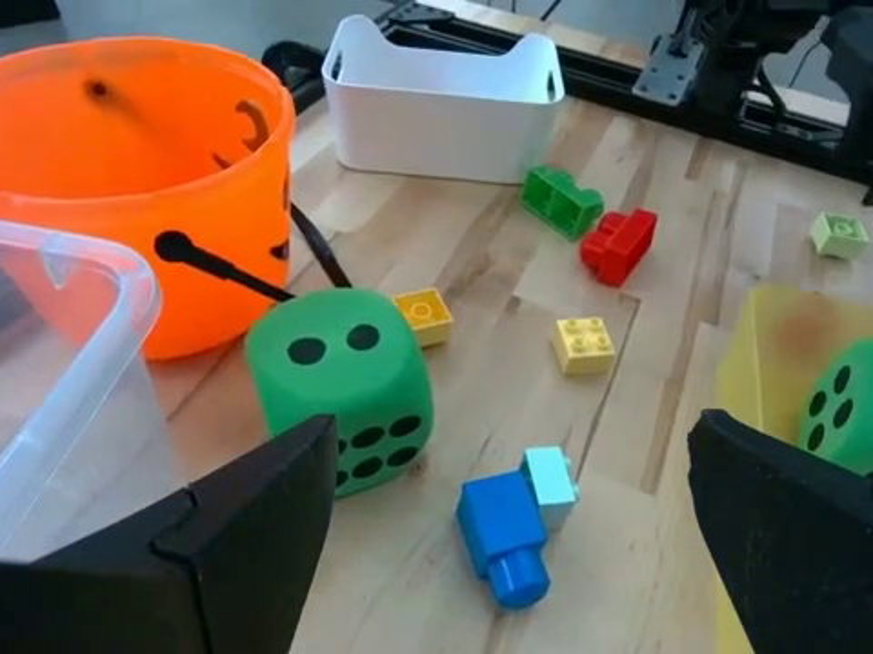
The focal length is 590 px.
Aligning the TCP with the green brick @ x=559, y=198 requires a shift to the right.
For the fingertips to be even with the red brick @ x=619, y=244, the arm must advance 33cm.
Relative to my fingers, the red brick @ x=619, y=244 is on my right.
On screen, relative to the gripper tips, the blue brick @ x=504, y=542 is lower.
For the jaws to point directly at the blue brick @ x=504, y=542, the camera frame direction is down.
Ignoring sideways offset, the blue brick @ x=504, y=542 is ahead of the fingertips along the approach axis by 13cm.
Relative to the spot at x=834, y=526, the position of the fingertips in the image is higher.
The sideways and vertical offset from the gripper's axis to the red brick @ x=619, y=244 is 11cm to the right and 3cm down.
